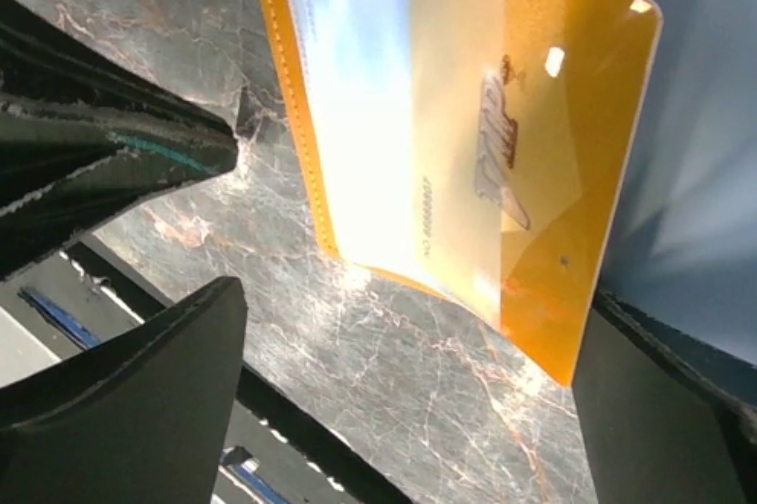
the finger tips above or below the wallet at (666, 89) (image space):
Below
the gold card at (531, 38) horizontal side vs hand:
Right
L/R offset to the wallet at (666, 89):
Right: 4.3 cm
